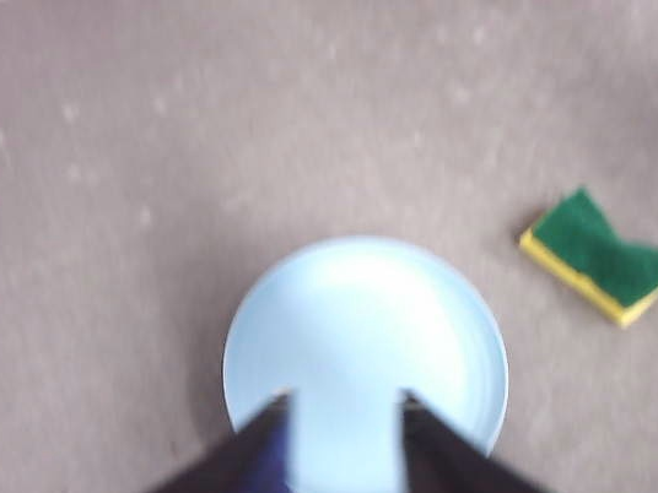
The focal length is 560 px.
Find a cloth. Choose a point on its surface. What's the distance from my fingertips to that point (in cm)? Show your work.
Where the fingertips would meet: at (345, 407), depth ≈ 13.3 cm
Cloth: at (602, 255), depth ≈ 43.4 cm
Forward = object depth - fingertip depth = 43.4 - 13.3 = 30.1 cm
Right of the fingertips ≈ 19.9 cm
Down from the fingertips ≈ -5.8 cm
Straight-line distance = √(forward² + right² + down²) = √(30.1² + 19.9² + (-5.8)²) = 36.5 cm
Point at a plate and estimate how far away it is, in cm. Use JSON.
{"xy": [365, 368], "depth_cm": 41.3}
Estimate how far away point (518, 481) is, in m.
0.087
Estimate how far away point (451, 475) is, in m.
0.089
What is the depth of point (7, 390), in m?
0.402
